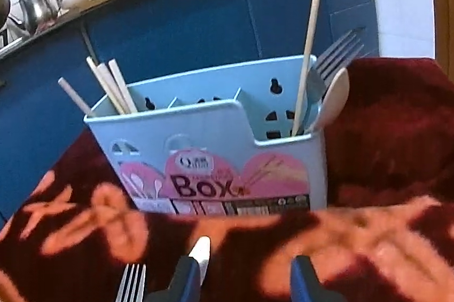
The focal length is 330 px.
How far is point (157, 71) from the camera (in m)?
0.771
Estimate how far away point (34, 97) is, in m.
0.593
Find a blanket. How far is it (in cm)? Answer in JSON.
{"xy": [427, 239], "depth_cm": 20.2}
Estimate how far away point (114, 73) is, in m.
0.278
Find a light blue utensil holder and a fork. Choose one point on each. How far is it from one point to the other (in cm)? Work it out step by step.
Light blue utensil holder: pixel (208, 142), depth ≈ 23.1 cm
Fork: pixel (130, 292), depth ≈ 22.9 cm
Difference across the image ≈ 12.7 cm
Depth difference = 23.1 - 22.9 = 0.2 cm
Distance = √(difference across the image² + depth difference²) = √(12.7² + 0.2²) = 12.7 cm
